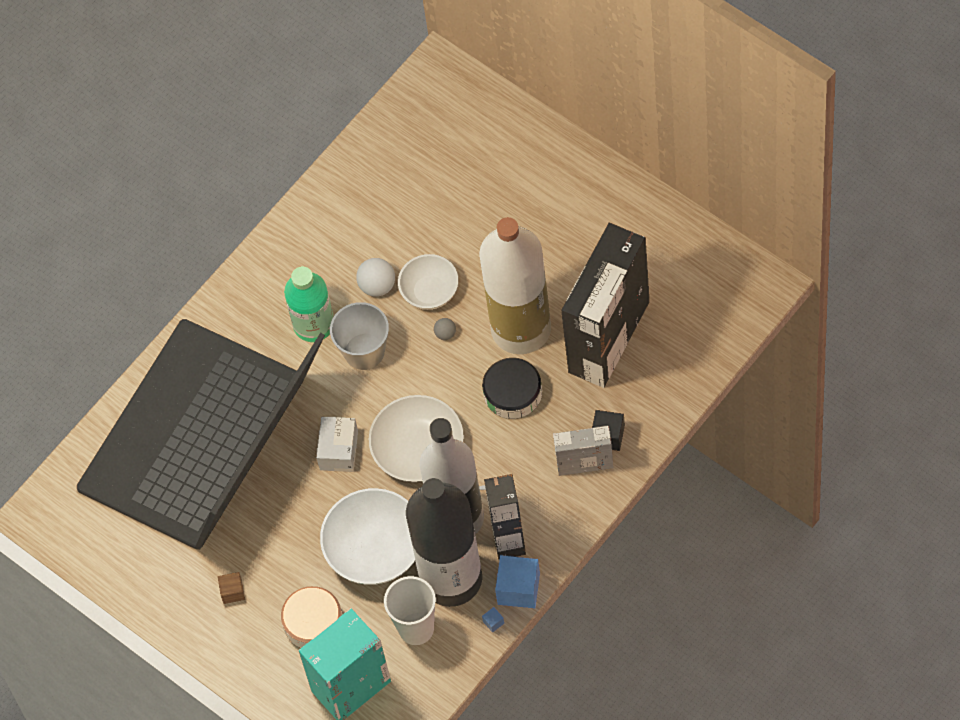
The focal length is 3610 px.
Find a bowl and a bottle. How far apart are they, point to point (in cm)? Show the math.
Bowl: pixel (407, 434), depth: about 518.1 cm
Bottle: pixel (444, 542), depth: about 486.0 cm
Gap in the image plane: about 15.0 cm
Depth gap = 518.1 - 486.0 = 32.1 cm
Straight-line distance = sqrt(gap in the image plane^2 + depth gap^2) = sqrt(15.0^2 + 32.1^2) = 35.4 cm
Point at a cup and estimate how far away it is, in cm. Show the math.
Location: (411, 609)
Edges: (409, 577), (409, 643)
Size in pixels = 643 - 577 = 66 px
Actual size: about 9.6 cm
Depth = focal length * actual size / size in pixels = 3610 * 9.6 / 66 = 525.1 cm
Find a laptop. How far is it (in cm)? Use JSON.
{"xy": [192, 432], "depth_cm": 519.7}
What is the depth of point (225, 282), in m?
5.314
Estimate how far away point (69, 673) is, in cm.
516.3
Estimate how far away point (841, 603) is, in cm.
598.5
